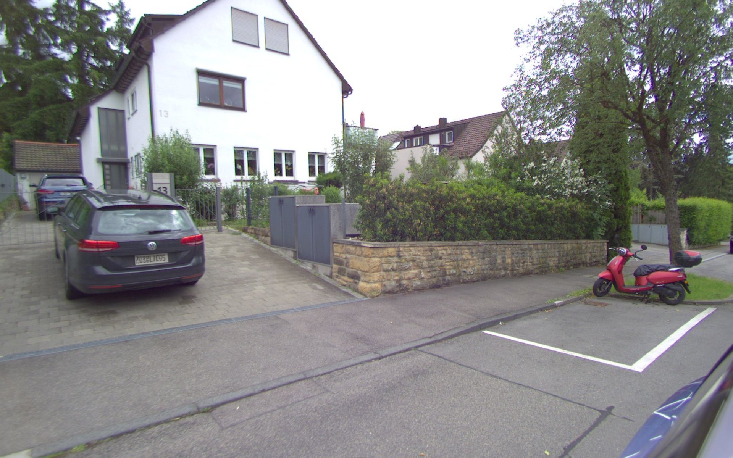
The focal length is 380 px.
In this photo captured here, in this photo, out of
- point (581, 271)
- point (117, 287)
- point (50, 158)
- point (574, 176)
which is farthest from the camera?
point (50, 158)

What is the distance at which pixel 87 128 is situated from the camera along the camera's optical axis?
19655 mm

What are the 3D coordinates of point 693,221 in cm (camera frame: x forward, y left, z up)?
(2405, -2106, 22)

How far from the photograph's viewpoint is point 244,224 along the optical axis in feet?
38.9

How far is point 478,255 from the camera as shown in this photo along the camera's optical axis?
8.91 m

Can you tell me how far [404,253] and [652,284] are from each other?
5.18 m

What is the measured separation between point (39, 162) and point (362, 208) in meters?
26.3

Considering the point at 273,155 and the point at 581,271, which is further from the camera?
the point at 273,155

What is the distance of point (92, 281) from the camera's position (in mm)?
4810

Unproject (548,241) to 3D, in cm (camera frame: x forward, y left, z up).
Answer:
(1124, -553, -48)

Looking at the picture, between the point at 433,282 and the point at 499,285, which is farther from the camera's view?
the point at 499,285

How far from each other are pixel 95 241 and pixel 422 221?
5788mm

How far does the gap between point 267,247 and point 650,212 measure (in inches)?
1093

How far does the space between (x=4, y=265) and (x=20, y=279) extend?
1202 mm

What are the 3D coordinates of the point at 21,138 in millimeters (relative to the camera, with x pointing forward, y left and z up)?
(25761, 23149, 5657)

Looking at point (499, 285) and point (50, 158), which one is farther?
point (50, 158)

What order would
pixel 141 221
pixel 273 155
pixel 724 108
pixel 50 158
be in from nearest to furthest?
pixel 141 221, pixel 724 108, pixel 273 155, pixel 50 158

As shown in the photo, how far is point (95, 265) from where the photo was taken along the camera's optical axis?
16.0 feet

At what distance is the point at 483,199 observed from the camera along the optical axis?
9.57 m

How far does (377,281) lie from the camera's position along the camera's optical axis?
6878 millimetres

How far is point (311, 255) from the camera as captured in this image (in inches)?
326

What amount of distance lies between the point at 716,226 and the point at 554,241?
23.8 meters

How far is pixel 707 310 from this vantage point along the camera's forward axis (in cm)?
714
